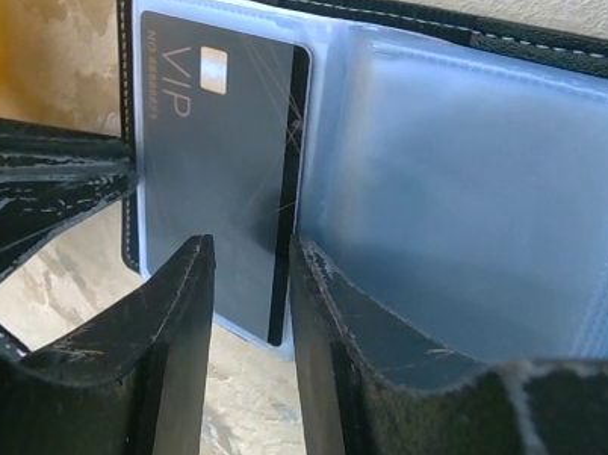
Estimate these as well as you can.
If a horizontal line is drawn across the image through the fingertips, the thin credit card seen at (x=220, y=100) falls above it.
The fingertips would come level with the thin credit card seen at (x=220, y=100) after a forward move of 3.0 cm.
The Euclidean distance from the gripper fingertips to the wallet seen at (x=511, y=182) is 6.4 cm.
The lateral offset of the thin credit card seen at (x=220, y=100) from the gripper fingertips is 0.7 cm to the left.
